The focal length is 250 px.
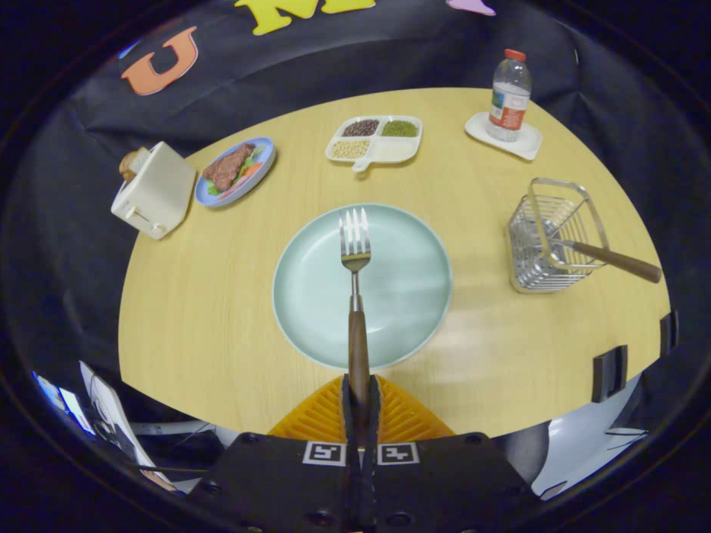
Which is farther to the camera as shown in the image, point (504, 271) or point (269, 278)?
point (269, 278)

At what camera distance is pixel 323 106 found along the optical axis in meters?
0.522

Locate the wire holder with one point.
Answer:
[550, 238]

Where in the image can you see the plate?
(401, 287)

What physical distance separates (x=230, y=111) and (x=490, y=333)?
3.037 ft

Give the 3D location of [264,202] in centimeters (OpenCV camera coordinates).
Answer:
(-15.3, -12.2, 37.7)

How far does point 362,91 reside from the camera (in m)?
0.574

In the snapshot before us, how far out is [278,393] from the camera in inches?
9.48

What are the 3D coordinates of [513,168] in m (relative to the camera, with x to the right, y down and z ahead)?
(0.247, -0.181, 0.302)

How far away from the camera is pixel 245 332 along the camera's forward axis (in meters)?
0.284

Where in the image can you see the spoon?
[608,258]

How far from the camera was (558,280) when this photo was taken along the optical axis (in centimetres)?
17.8

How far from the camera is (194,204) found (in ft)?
1.439

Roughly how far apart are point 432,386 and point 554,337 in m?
0.152

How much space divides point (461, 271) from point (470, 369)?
0.123 meters

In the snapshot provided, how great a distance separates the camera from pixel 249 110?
577 mm

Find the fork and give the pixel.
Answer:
(355, 296)

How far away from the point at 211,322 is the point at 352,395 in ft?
0.913

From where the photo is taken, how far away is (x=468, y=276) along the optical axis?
25.0 centimetres

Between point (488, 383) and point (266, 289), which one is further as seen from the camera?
point (266, 289)
